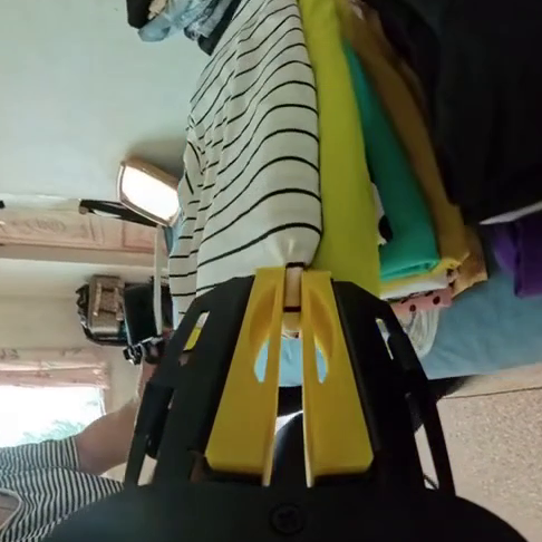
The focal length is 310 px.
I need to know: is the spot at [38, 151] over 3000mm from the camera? No
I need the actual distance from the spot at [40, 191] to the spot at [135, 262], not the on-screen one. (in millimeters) About 1479mm
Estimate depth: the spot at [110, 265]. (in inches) About 122.7in
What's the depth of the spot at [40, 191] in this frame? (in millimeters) About 1825mm
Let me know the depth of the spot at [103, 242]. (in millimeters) About 2860mm
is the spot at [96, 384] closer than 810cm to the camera Yes
